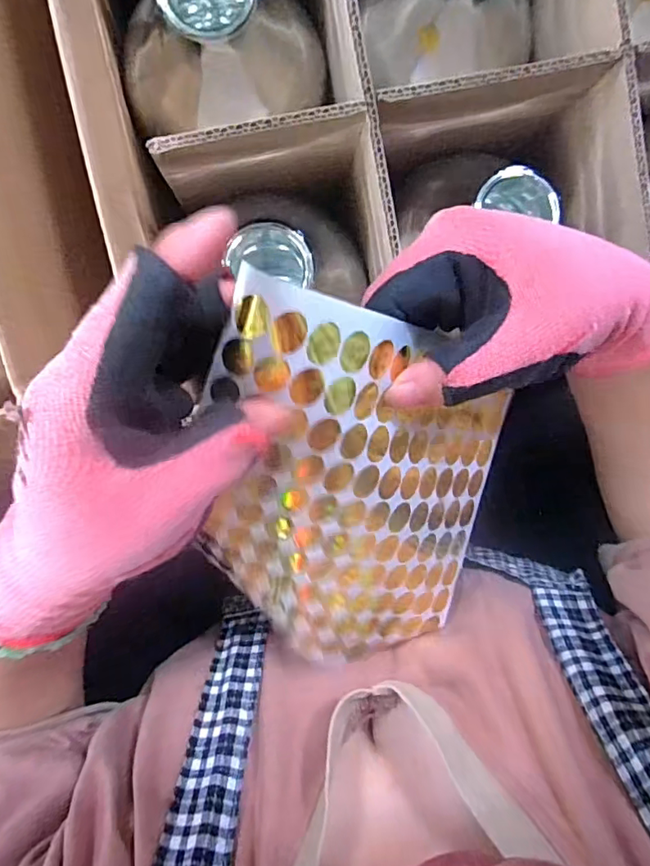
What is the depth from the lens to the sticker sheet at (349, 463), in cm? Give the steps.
Edge pixels: (394, 318), (295, 652)
True size across the line of sight: about 15.3 cm
Size in the image = sqrt((394 - 295)^2 + (652 - 318)^2) = 348 px
Focal length: about 520 px
Distance from the camera = focal length * true size / size in the image = 520 * 15.3 / 348 = 22.9 cm
